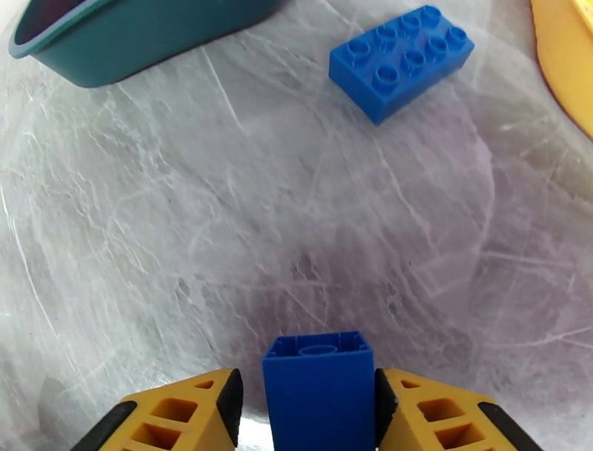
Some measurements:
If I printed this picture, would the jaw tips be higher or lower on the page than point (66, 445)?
higher
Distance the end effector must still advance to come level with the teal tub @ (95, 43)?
about 5.9 cm
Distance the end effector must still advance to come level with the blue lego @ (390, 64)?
about 6.2 cm
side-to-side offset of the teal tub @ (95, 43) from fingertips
9.2 cm left
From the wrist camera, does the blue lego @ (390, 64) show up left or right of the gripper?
right
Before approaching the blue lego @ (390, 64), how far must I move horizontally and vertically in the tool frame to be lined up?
3.0 cm right, 9.2 cm up
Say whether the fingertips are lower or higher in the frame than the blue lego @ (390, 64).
lower
